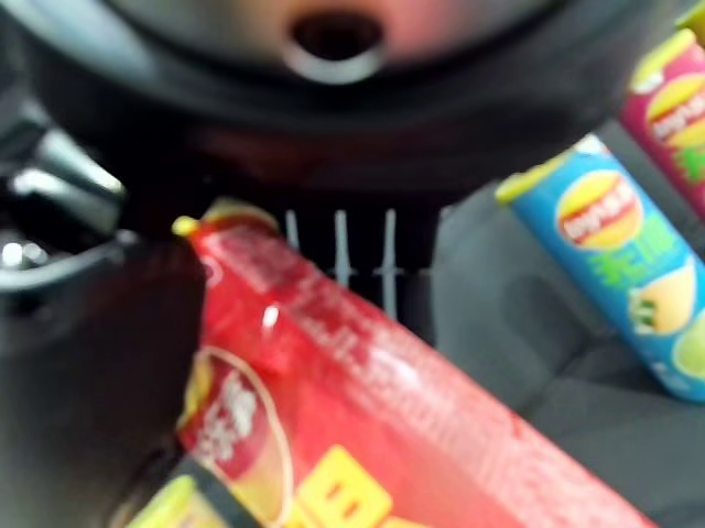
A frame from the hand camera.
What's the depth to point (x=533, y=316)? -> About 32.0 centimeters.
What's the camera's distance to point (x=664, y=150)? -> It's about 18.6 centimeters away.
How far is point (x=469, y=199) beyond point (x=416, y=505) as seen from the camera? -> Point (x=469, y=199) is farther by 26.1 centimeters.
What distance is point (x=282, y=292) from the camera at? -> Roughly 8.2 centimeters from the viewpoint.
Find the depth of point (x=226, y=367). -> Somewhere near 8.2 centimeters.
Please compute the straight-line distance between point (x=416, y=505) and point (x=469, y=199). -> I get 30.7 centimeters.
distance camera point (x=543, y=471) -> 7.2 centimeters or so.
